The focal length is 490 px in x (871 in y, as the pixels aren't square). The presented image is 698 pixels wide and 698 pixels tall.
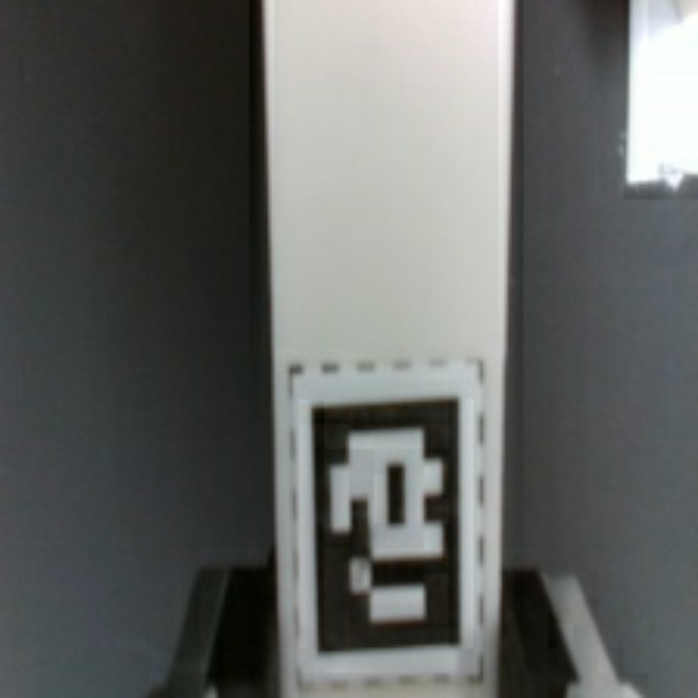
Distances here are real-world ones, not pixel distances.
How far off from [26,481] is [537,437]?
134mm

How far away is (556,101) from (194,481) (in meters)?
0.108

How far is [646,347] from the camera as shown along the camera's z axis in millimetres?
131

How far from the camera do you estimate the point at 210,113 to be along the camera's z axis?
122 mm

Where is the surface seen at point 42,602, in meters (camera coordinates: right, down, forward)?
(-0.082, 0.039, 0.130)

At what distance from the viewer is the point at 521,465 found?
0.132 m

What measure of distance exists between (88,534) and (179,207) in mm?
54

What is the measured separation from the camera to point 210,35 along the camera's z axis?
0.397 ft

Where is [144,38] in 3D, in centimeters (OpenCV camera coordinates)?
(-5.1, -4.2, 12.1)

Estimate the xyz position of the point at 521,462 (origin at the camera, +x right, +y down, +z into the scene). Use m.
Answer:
(0.045, 0.018, 0.132)

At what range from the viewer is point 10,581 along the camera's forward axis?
129 millimetres

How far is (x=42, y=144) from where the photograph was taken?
0.122 meters

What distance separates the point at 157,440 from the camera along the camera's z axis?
12.8 centimetres

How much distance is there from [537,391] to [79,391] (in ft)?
0.389

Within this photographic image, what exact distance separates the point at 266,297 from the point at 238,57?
1.33 inches

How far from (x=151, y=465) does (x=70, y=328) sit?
0.028m

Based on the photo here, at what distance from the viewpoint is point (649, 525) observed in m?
0.134

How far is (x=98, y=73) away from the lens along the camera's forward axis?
121 millimetres
